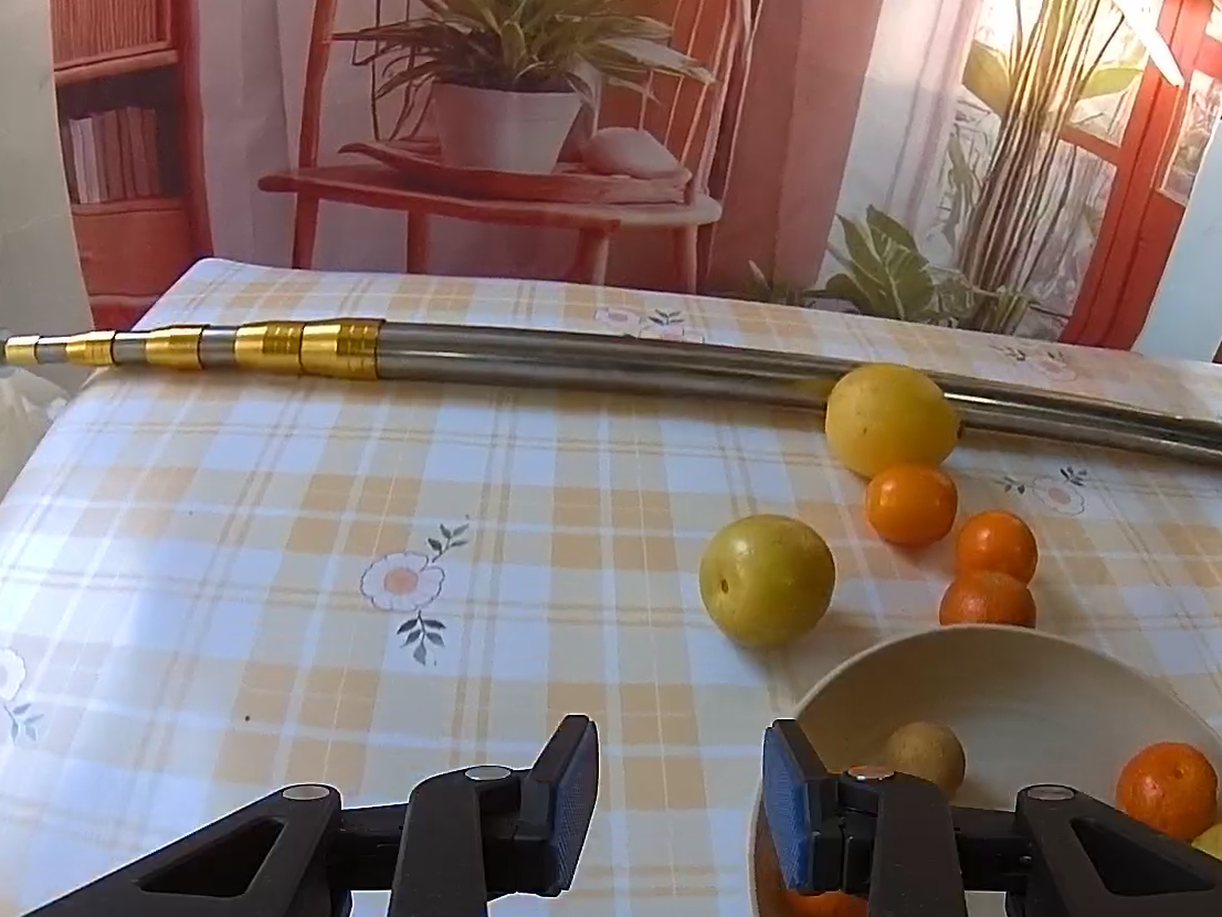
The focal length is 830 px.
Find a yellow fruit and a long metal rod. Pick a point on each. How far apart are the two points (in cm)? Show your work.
Yellow fruit: pixel (884, 413), depth ≈ 35.1 cm
Long metal rod: pixel (361, 349), depth ≈ 37.1 cm
Difference in the image plane ≈ 24.4 cm
Depth difference = 37.1 - 35.1 = 2.0 cm
Distance = sqrt(difference in the image plane^2 + depth difference^2) = sqrt(24.4^2 + 2.0^2) = 24.5 cm
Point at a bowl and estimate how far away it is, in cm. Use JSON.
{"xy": [1036, 708], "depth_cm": 27.5}
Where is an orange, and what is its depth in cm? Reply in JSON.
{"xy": [1166, 788], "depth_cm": 22.6}
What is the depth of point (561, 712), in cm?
26.1
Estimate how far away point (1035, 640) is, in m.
0.275
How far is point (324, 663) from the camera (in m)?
0.259
